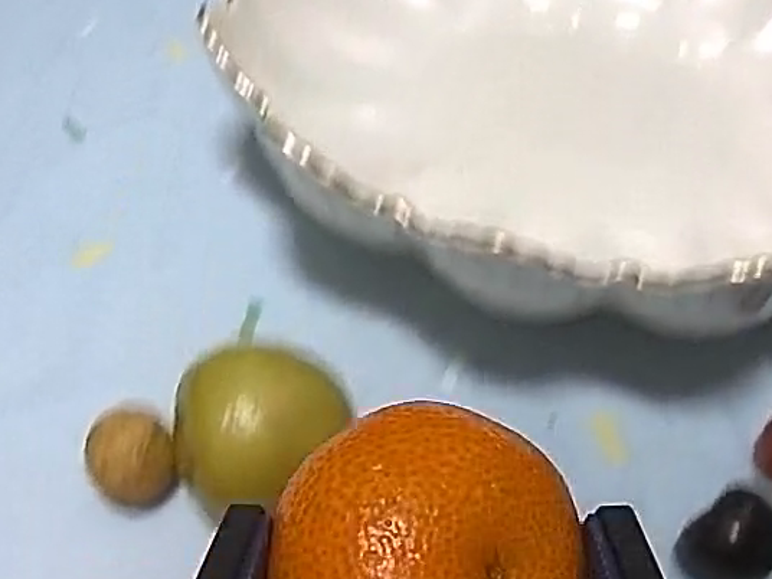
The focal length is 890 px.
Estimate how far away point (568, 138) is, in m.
0.318
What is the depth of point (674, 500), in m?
0.234
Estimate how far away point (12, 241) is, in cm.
28.4
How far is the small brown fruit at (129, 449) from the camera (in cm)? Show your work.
Actual span ≈ 2.8 cm
Endpoints: (126, 403), (133, 508)
Apparent span = √((133 − 126)² + (508 − 403)²) = 105 px
Depth = focal length × actual span ÷ apparent span = 890 × 2.8 ÷ 105 = 23.7 cm
